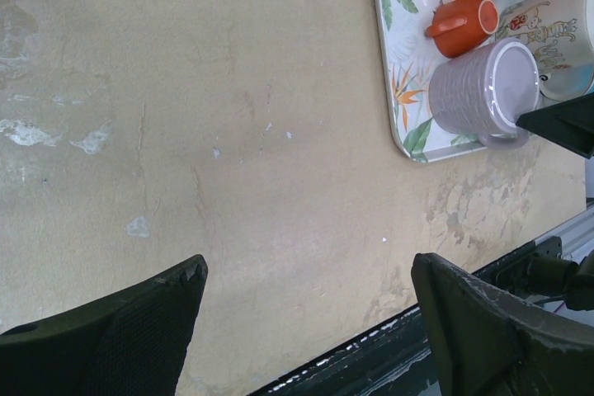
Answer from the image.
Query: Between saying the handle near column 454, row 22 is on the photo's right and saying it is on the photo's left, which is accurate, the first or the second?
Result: the first
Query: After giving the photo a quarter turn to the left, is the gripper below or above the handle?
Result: below
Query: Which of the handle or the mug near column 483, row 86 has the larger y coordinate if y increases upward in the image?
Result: the handle
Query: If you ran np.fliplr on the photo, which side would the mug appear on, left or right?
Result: left
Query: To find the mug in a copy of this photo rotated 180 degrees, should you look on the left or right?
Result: left
